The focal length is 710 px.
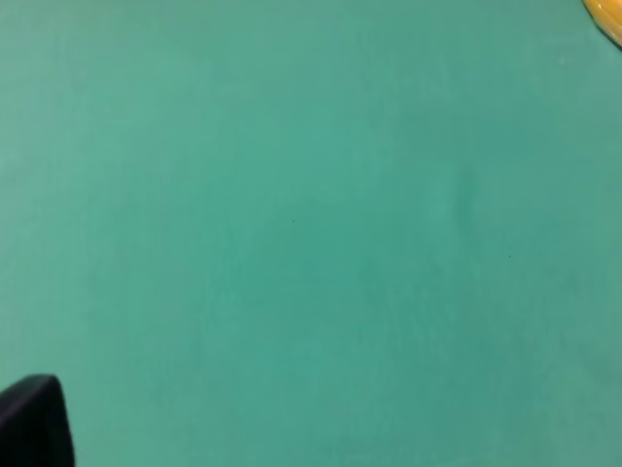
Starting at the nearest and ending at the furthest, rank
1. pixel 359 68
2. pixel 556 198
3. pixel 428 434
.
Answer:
pixel 428 434 < pixel 556 198 < pixel 359 68

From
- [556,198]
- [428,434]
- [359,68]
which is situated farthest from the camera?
[359,68]

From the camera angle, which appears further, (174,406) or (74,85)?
(74,85)

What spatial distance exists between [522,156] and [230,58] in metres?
0.193

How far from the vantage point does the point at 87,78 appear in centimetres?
45.4

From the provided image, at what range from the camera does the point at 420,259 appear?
0.383 meters

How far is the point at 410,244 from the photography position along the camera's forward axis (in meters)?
0.388

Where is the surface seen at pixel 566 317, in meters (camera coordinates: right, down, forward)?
(0.131, 0.043, 0.364)

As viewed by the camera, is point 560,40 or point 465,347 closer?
point 465,347

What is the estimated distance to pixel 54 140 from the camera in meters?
0.429

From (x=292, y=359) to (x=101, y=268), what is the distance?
0.115m

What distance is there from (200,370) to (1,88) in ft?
0.753

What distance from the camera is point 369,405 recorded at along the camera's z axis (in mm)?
342

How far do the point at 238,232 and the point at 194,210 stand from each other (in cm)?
3.0

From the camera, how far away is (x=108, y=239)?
39.3 centimetres

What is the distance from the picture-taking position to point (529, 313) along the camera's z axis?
36.5 centimetres

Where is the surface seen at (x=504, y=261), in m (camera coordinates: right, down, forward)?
(0.104, 0.015, 0.381)

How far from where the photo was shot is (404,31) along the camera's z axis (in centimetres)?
47.1

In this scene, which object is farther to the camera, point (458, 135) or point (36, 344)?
point (458, 135)

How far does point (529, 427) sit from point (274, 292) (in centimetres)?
14.2

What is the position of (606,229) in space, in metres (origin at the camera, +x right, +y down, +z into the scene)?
(0.162, -0.002, 0.391)

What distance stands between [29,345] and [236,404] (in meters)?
0.109

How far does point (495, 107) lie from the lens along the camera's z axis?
43.6cm
